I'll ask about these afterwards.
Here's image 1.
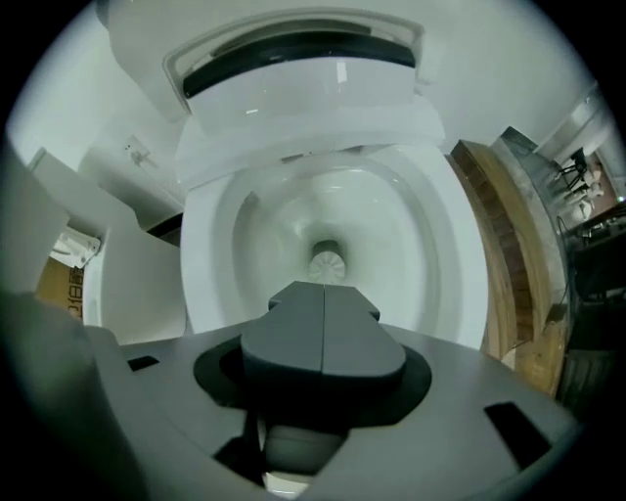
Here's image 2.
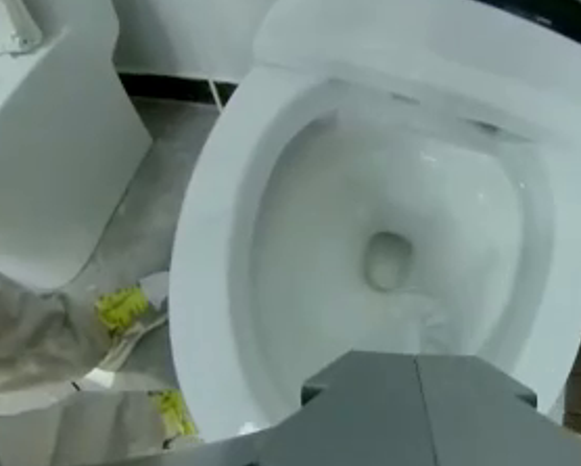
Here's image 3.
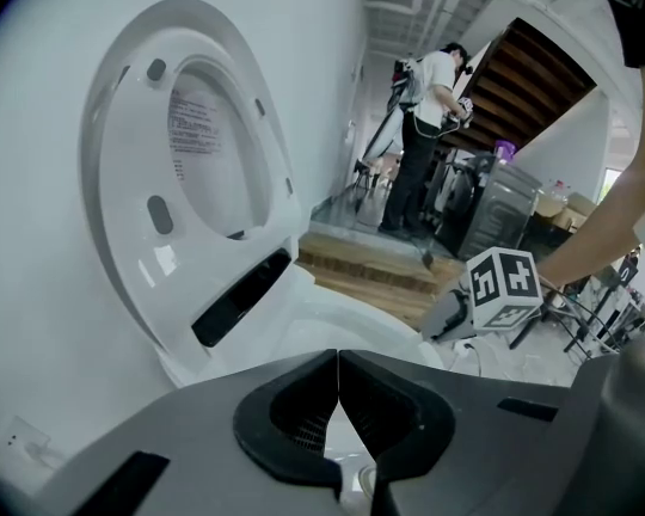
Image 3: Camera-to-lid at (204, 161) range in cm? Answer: Roughly 26.7 centimetres
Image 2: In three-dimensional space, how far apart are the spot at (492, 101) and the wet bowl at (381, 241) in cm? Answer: Roughly 27.4 centimetres
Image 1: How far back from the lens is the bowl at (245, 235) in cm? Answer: Roughly 23.6 centimetres
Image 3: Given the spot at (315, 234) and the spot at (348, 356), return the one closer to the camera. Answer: The spot at (348, 356)
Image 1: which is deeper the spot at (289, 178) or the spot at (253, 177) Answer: The spot at (289, 178)
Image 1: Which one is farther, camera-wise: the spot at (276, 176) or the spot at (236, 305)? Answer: The spot at (276, 176)
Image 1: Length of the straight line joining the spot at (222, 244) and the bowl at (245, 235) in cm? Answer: Roughly 6.7 centimetres
